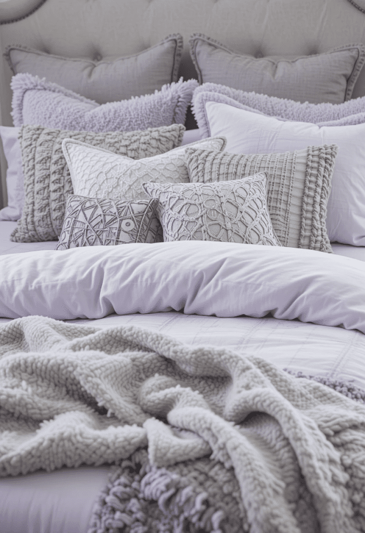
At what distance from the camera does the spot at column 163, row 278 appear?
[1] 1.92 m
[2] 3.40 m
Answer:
1
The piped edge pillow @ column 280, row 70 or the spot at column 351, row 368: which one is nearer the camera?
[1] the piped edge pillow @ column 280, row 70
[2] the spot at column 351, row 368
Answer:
2
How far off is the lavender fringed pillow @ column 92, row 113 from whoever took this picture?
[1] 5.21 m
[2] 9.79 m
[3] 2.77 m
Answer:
3
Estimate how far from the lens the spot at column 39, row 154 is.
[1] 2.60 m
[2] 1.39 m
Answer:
1
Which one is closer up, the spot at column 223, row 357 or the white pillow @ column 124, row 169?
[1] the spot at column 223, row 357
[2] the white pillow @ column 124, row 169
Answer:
1
